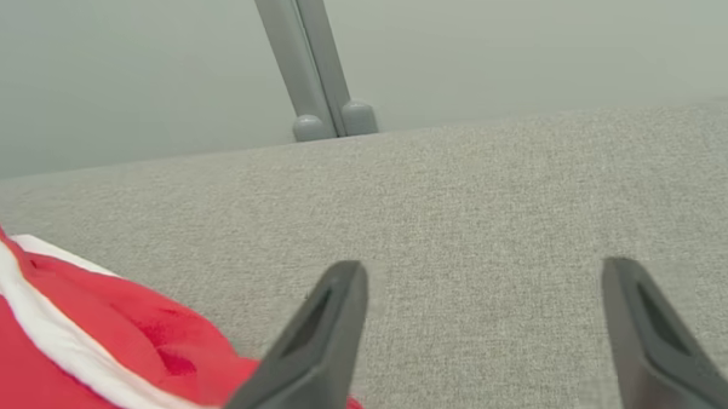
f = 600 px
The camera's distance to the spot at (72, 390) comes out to 24.2cm.
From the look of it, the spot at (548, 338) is 21.9cm from the camera.
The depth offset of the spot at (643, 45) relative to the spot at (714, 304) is 42.4cm.
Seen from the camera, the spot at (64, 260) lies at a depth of 31.0cm.
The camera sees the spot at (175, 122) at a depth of 75.8cm.
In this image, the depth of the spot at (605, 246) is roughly 25.3cm.
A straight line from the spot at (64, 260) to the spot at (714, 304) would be 29.6cm long.
